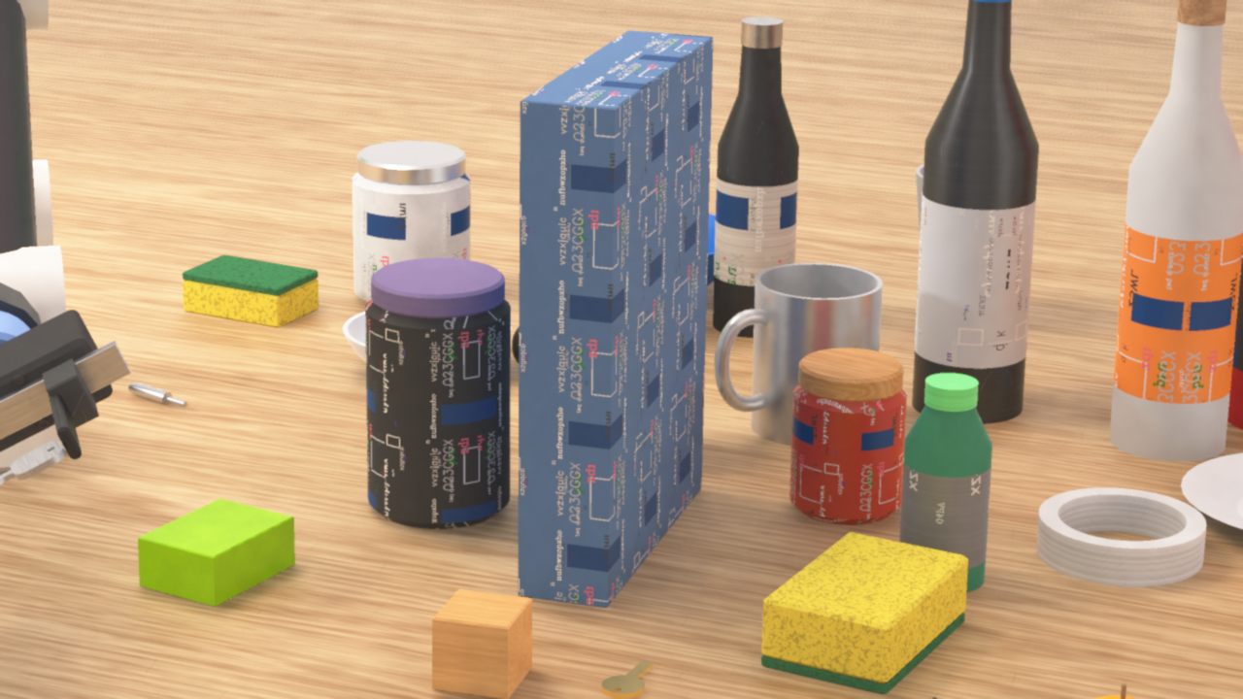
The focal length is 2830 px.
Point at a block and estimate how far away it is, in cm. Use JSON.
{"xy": [482, 644], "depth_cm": 148.0}
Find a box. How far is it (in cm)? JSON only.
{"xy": [217, 551], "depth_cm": 159.5}
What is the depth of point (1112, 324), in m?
2.129
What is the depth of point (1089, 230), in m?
2.379
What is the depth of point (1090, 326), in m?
2.124
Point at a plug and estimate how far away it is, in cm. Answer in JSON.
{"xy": [154, 394], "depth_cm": 192.3}
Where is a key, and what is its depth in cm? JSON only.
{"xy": [626, 682], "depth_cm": 150.3}
